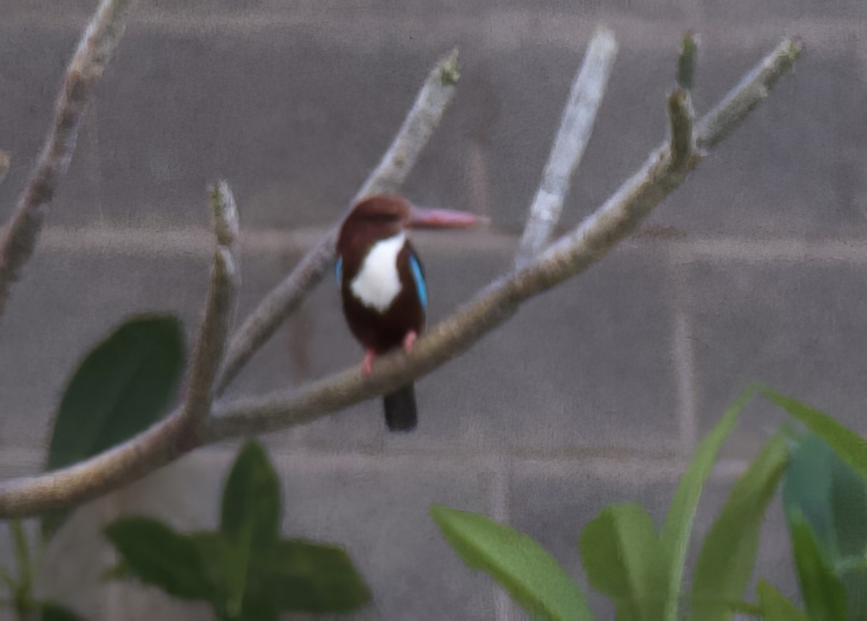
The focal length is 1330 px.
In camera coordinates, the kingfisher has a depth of 1.24 meters.
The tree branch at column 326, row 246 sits 1.27 meters from the camera.
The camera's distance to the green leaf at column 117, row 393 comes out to 1.34 meters.
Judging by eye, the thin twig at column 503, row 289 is 1.13 meters from the camera.
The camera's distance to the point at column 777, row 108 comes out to 1.35 meters.
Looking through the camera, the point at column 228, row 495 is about 1.34 meters away.
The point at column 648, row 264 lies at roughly 1.36 meters from the camera.
